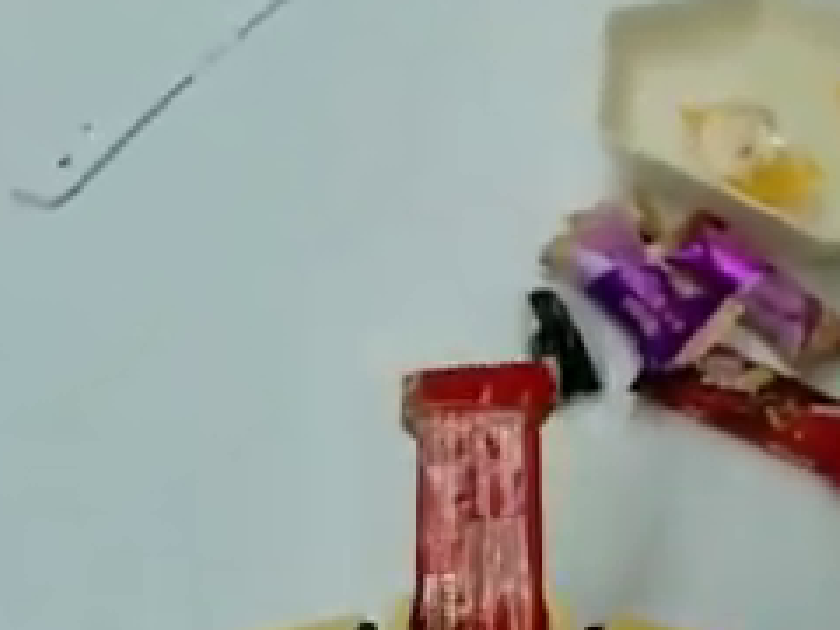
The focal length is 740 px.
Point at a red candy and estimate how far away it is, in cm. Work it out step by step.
Pixel: (474, 414)
Opposite edges: (417, 552), (540, 549)
Size in the image = sqrt((540 - 417)**2 + (552 - 549)**2) = 123 px
Physical size ~ 2.4 cm
Distance from the camera = focal length * physical size / size in the image = 740 * 2.4 / 123 = 14.4 cm
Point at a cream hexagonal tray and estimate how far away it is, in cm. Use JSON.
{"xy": [761, 47], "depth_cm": 40.8}
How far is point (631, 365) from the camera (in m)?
0.281
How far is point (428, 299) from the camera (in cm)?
31.1
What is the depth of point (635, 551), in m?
0.236
